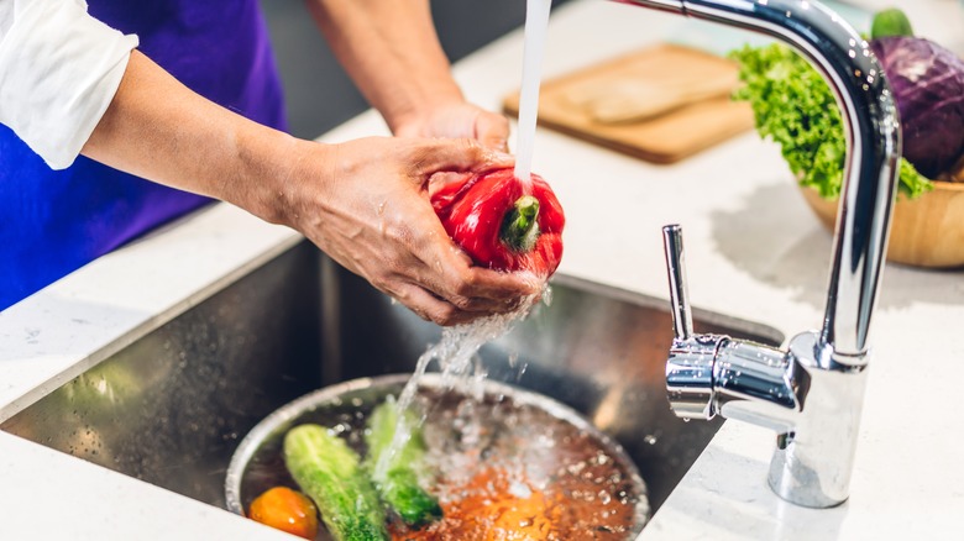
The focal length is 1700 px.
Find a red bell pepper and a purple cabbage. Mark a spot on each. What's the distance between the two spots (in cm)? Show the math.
Red bell pepper: at (503, 220), depth: about 121.3 cm
Purple cabbage: at (926, 100), depth: about 141.5 cm
Offset in the image plane: about 37.0 cm
Depth offset = 141.5 - 121.3 = 20.2 cm
Distance = sqrt(offset in the image plane^2 + depth offset^2) = sqrt(37.0^2 + 20.2^2) = 42.2 cm
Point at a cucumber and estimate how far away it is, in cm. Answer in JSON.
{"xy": [399, 466], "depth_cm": 138.7}
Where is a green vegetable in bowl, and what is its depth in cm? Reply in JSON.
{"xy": [802, 117], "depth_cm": 146.0}
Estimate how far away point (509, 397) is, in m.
1.514
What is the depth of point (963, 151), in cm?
143.9
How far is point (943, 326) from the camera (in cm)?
138.2
